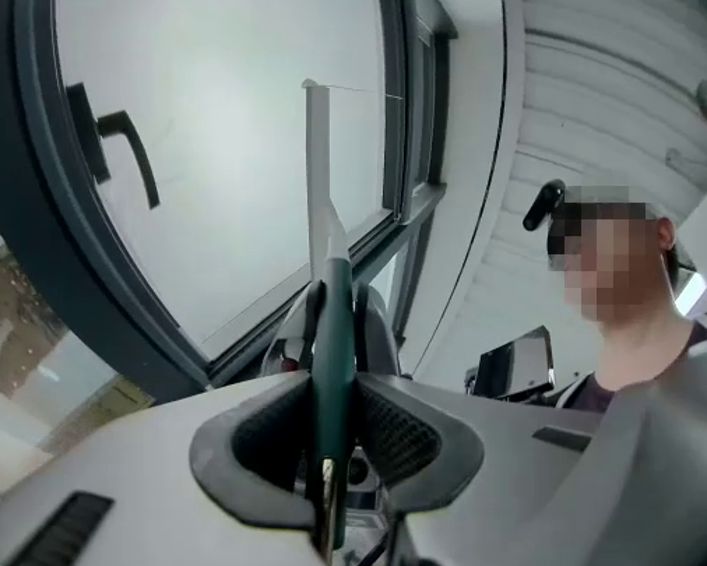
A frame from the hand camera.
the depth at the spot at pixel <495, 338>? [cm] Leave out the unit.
198.2
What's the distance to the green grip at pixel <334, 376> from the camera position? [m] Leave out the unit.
0.098
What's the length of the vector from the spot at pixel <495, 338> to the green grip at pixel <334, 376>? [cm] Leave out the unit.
246.3
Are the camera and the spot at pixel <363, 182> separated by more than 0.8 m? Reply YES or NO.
NO
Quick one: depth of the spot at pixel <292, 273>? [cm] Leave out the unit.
53.3
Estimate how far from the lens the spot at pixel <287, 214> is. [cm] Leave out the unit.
45.1
